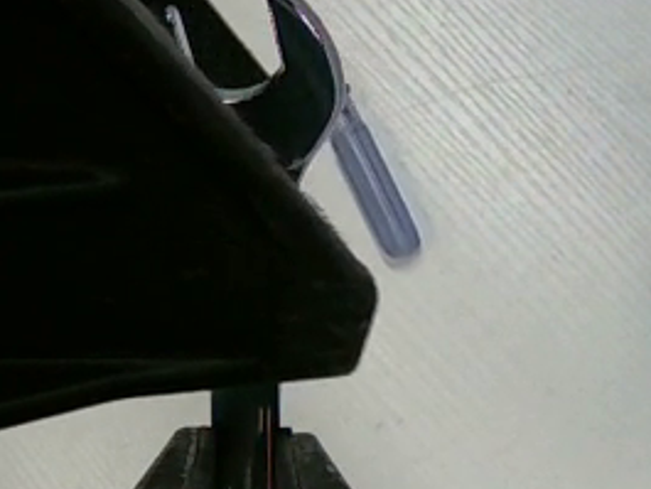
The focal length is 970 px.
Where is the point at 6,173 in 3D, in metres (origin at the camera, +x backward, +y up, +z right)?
(-0.082, 0.006, -0.028)

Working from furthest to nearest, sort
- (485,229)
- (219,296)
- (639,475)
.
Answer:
(485,229) > (639,475) > (219,296)

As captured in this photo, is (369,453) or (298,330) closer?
(298,330)

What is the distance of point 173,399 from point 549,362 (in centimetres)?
14.0

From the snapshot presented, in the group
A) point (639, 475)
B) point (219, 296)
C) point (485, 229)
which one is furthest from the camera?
point (485, 229)

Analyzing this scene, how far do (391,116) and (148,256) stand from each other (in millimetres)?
286

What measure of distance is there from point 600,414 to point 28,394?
0.280 m

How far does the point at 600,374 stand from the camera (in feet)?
1.127

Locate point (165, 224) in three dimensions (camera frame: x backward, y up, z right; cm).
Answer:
(-9.1, 0.2, -1.5)

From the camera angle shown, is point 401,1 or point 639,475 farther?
point 401,1

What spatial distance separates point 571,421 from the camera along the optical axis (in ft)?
1.123

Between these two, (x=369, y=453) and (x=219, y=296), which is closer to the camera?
(x=219, y=296)

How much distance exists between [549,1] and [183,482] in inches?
11.76

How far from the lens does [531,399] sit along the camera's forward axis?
34.6 cm

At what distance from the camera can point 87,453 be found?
36.8 cm

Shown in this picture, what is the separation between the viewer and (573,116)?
36.1 cm

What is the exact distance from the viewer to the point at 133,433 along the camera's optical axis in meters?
0.366

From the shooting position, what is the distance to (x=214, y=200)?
9.2 cm

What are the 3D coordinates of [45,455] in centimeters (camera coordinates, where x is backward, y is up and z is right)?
(-37.0, -8.3, -11.1)

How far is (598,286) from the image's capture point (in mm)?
349

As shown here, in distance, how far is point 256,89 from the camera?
0.137 meters

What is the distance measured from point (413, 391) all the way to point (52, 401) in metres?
0.266

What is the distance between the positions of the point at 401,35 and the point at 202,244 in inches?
11.63
